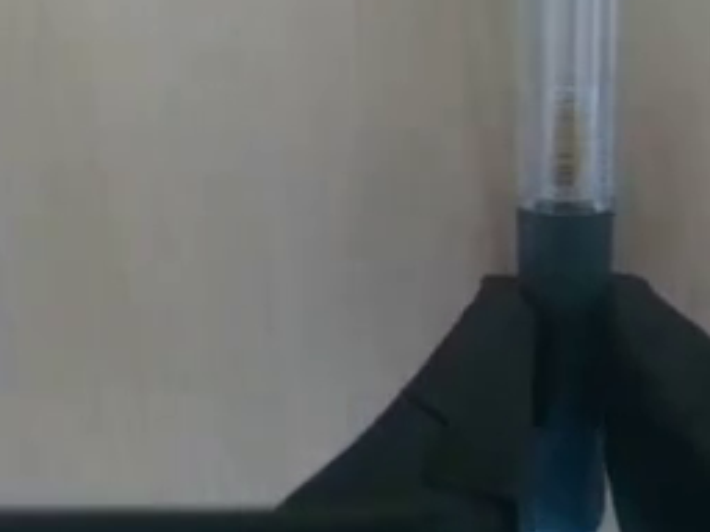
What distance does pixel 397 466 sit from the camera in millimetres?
64

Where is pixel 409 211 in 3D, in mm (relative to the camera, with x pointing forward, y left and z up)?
(107, -7, 7)

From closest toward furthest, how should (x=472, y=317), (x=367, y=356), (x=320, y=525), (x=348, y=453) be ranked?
(x=320, y=525) → (x=348, y=453) → (x=472, y=317) → (x=367, y=356)

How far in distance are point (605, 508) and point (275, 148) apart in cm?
5.8

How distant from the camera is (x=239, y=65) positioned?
10.5cm

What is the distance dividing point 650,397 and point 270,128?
5.4cm

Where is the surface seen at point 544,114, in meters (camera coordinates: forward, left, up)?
(0.096, -0.021, 0.016)

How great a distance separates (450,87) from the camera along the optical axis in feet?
0.34

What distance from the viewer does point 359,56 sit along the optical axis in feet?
0.34

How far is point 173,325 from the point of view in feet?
0.38

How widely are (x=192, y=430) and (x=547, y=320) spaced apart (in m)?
0.05

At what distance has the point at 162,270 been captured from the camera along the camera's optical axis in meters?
0.11

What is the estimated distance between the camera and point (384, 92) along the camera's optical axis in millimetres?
104

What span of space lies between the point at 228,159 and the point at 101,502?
48mm

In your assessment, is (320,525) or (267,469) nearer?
(320,525)

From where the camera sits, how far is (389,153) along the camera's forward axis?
0.11 meters

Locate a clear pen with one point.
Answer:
(567, 73)

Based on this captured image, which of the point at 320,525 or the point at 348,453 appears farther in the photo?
the point at 348,453
